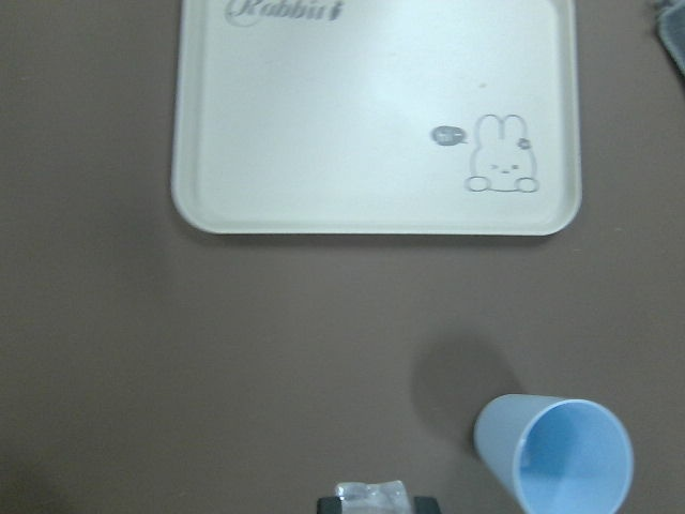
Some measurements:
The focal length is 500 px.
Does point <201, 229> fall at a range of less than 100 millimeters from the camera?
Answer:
no
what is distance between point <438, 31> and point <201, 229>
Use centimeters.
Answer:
24.2 centimeters
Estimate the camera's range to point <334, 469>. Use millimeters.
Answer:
351 millimeters
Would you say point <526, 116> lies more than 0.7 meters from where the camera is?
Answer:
no
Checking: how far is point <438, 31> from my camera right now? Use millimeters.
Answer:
396 millimeters
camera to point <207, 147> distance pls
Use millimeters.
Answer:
358 millimeters
